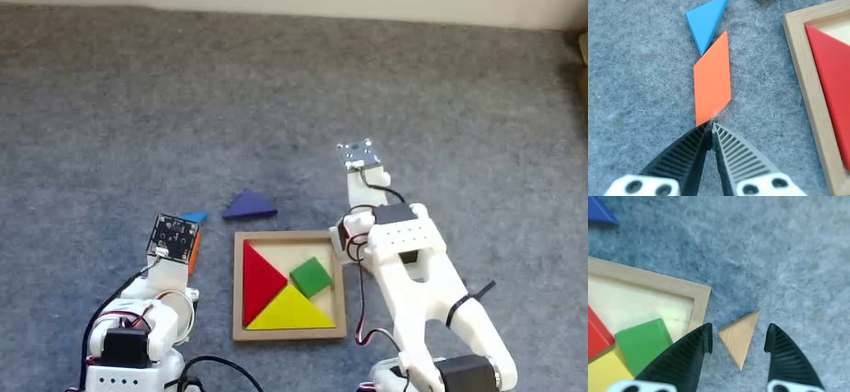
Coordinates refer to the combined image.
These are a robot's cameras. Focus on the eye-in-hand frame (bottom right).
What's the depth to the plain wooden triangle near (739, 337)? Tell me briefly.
Estimated at 132 mm.
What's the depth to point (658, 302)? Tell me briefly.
Estimated at 135 mm.
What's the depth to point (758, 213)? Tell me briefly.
Estimated at 124 mm.
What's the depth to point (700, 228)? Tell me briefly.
Estimated at 127 mm.
